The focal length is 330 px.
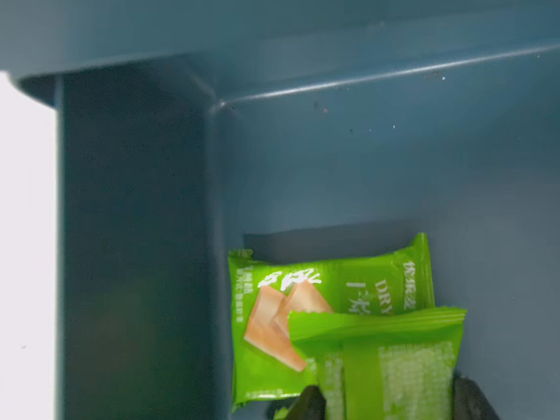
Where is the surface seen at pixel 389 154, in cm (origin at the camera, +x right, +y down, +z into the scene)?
(4.7, -2.2, 13.1)

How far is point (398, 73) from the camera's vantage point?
5.24 inches

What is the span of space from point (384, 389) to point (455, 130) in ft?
0.316

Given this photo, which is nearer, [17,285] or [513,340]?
[513,340]

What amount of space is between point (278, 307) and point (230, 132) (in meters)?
0.075

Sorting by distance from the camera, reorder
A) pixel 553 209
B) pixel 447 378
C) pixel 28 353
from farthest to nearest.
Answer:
pixel 28 353 > pixel 553 209 > pixel 447 378

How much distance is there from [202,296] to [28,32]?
94 millimetres

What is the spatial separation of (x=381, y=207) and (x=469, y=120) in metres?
0.050

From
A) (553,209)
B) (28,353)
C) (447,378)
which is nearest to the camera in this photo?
(447,378)

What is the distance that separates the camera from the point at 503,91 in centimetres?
11.7

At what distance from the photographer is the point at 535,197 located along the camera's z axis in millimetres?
111

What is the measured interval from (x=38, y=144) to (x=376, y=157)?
0.553ft

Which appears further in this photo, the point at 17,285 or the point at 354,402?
the point at 17,285

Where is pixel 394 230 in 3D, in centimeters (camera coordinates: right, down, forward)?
(4.7, 0.8, 12.8)

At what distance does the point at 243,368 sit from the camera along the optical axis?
0.122 m

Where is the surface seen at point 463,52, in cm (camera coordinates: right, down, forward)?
(7.7, -6.2, 12.3)

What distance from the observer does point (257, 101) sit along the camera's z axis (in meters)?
0.152

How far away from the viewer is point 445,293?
119 mm

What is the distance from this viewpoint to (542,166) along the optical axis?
11.0 centimetres

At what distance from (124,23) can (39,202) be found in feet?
0.510

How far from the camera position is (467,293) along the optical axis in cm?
11.6

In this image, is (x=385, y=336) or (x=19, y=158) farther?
(x=19, y=158)

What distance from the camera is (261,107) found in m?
0.151
